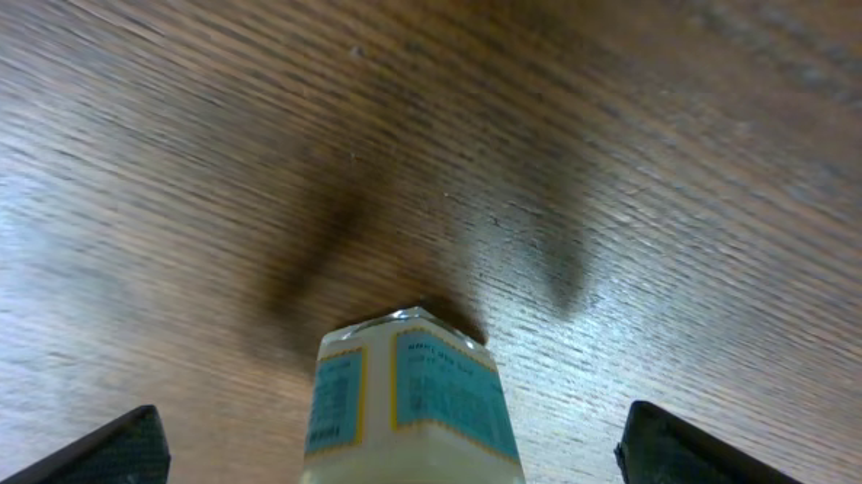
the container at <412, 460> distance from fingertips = 0.9in
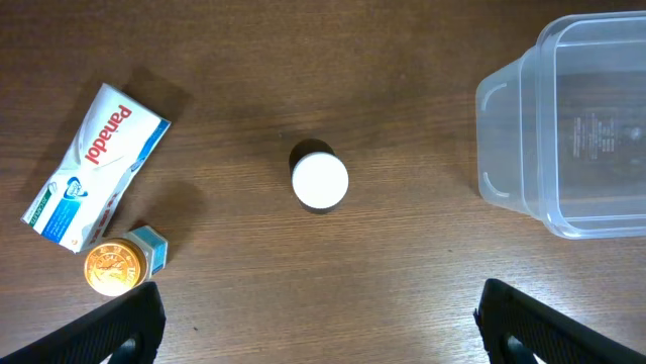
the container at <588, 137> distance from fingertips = 12.8in
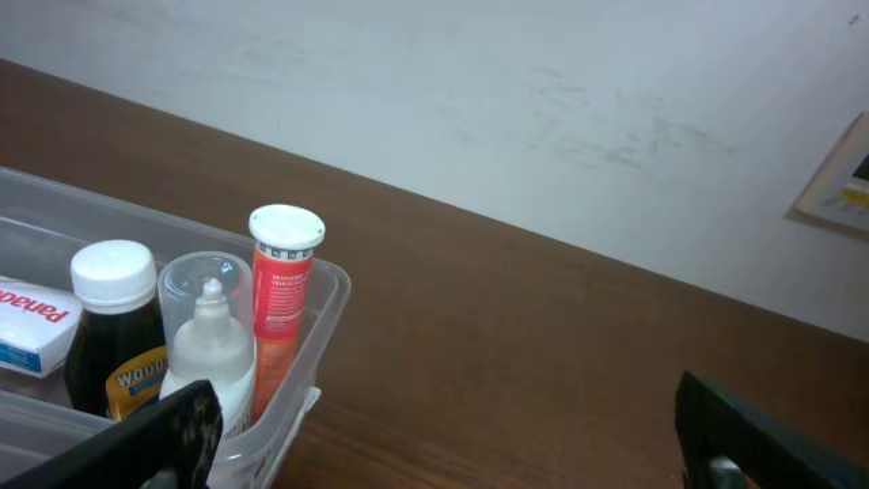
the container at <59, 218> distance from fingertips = 11.3in
